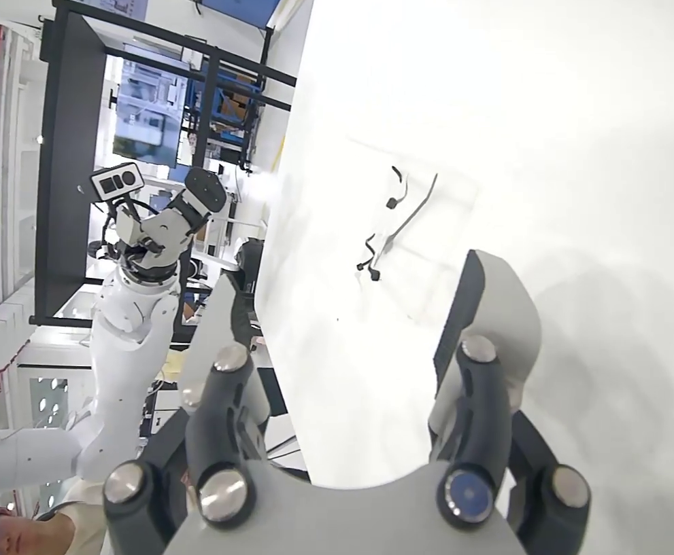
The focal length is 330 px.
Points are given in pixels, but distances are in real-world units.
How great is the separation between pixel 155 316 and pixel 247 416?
18.96 inches

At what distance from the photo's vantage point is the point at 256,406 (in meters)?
0.087

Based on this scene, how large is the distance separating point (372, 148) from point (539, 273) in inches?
7.48

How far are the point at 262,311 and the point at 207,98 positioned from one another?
0.656 m

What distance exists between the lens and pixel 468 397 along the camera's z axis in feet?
0.231

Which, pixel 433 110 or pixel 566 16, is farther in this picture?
pixel 433 110

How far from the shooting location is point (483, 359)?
75 mm

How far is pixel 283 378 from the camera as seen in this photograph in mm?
433

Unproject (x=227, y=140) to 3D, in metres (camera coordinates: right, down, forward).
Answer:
(-1.484, -1.796, 4.294)

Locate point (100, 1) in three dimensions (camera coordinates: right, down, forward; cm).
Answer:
(-308.6, -356.0, 384.3)

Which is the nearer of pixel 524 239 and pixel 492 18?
pixel 524 239

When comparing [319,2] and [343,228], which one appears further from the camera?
[319,2]

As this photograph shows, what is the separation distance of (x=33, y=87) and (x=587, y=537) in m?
5.458

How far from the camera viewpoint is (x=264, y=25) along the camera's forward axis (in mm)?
4338

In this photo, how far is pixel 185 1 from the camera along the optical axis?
13.358ft

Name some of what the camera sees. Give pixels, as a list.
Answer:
- zip ties (422,206)

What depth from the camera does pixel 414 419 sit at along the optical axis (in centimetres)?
19.0

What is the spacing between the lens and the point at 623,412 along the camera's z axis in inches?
3.68
